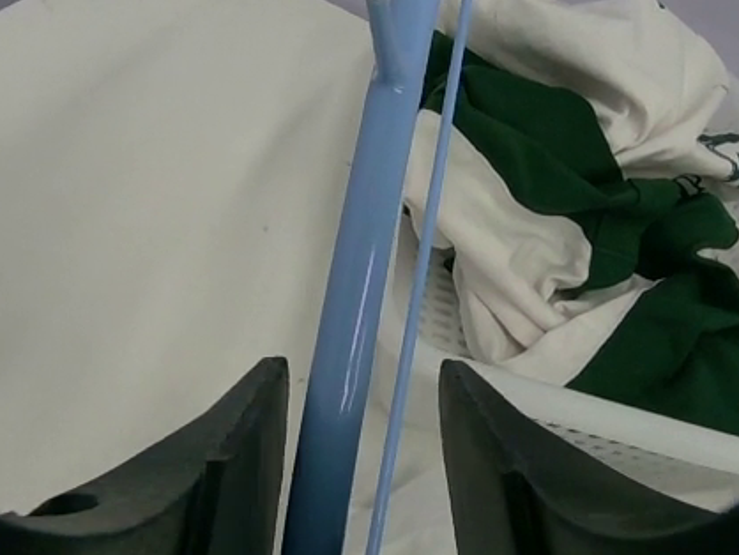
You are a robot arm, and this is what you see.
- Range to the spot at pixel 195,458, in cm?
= 9.1
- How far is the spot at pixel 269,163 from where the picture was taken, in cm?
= 46.0
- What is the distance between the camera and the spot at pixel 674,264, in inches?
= 15.0
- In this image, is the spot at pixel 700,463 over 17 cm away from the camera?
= Yes
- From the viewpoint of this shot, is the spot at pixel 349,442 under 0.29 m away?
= Yes
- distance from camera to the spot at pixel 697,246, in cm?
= 37.5
